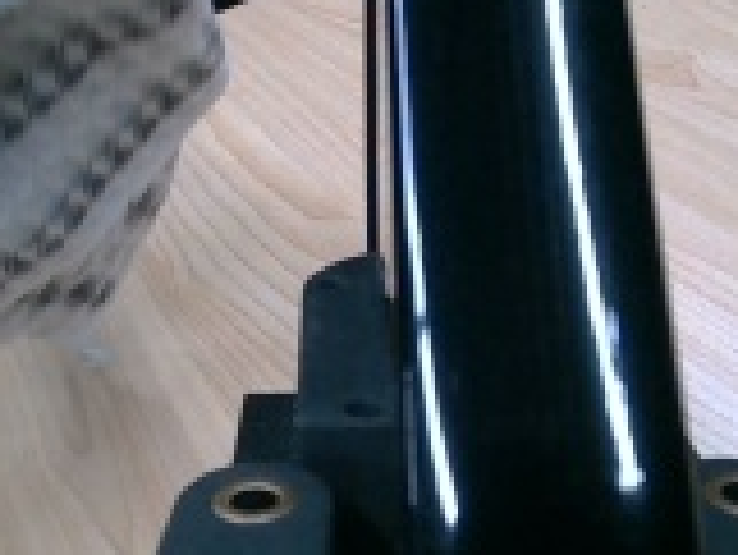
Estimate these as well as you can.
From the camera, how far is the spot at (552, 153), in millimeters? Around 70 mm.
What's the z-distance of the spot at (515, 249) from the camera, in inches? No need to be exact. The depth is 3 in.
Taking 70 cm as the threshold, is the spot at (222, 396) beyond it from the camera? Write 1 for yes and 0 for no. 0
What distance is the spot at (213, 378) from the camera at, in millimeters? 351 mm or so.
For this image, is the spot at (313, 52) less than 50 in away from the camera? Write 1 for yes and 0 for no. 1
